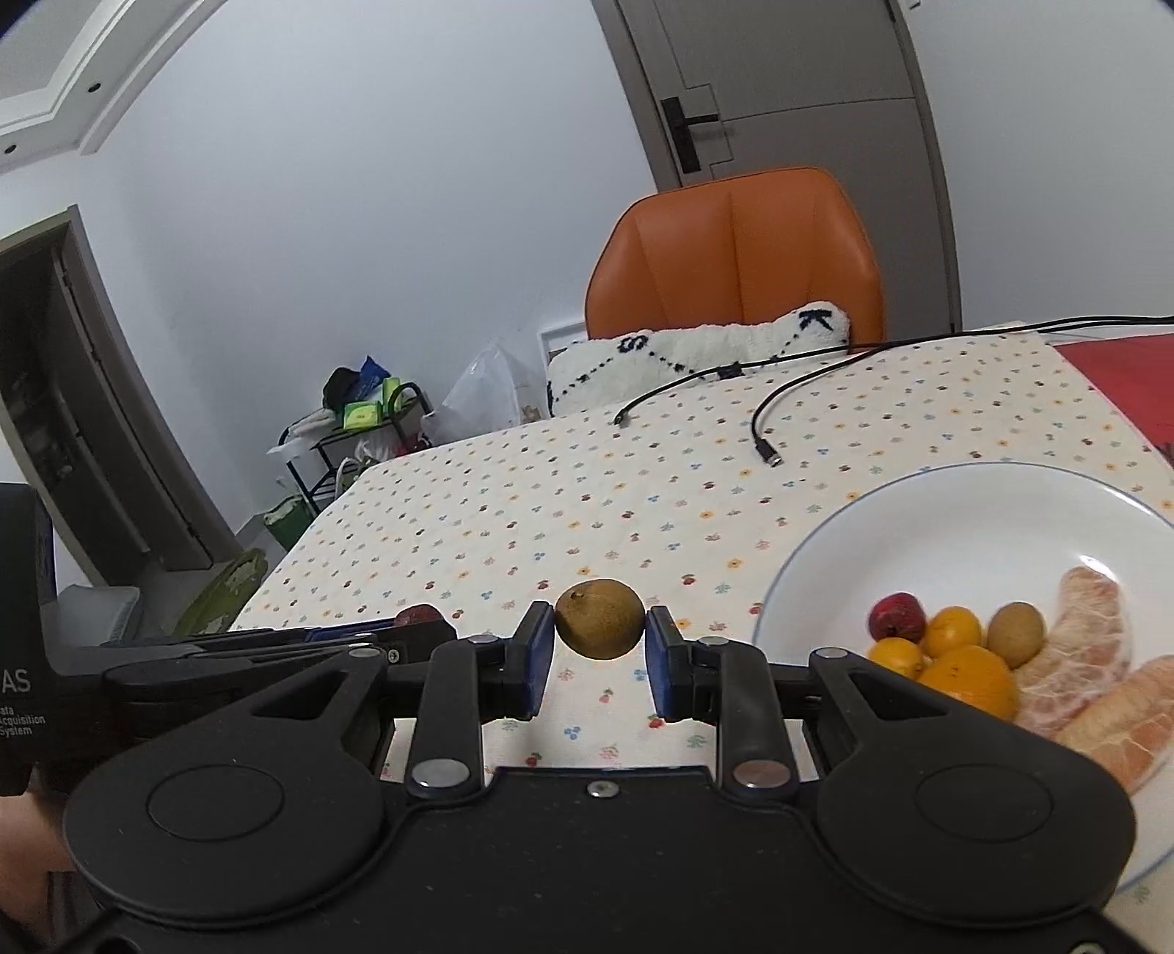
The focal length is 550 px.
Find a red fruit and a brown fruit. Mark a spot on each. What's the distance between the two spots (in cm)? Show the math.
Red fruit: at (899, 614), depth ~ 19.1 cm
Brown fruit: at (596, 614), depth ~ 13.2 cm
Offset in the image plane ~ 12.0 cm
Depth offset = 19.1 - 13.2 = 5.9 cm
Straight-line distance = sqrt(offset in the image plane**2 + depth offset**2) = sqrt(12.0**2 + 5.9**2) = 13.4 cm
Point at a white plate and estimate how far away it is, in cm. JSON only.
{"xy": [980, 538], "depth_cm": 21.5}
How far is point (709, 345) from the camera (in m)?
0.757
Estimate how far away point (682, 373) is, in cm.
76.4
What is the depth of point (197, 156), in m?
1.467
